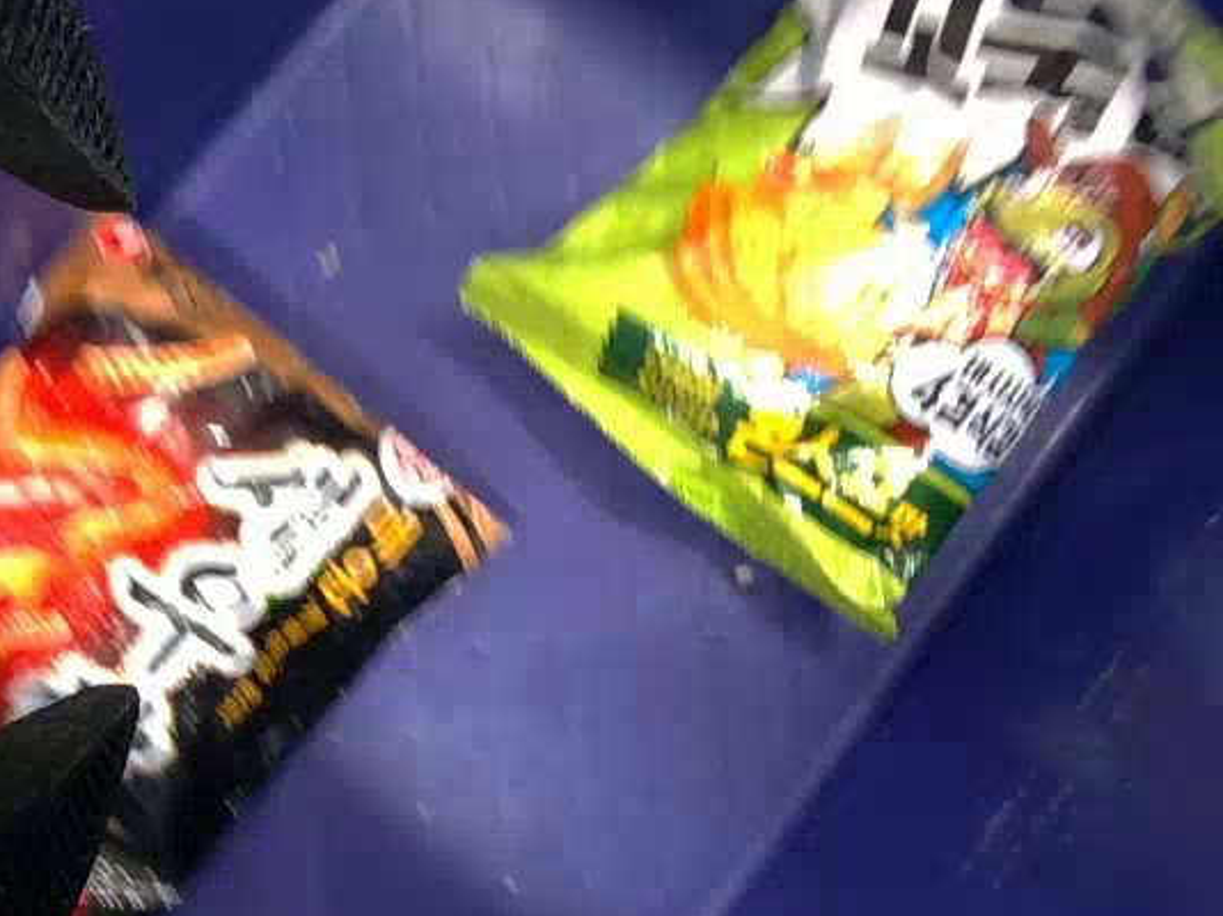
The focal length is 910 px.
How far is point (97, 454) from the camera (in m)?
0.274
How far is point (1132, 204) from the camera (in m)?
0.276
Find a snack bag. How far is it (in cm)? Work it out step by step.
Pixel: (834, 298)
Edge pixels: (735, 71), (1071, 366)
Apparent size = sqrt((1071 - 735)^2 + (366 - 71)^2) = 447 px
Real size: about 15.0 cm
Distance = focal length * real size / apparent size = 910 * 15.0 / 447 = 30.5 cm
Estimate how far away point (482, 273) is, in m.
0.301
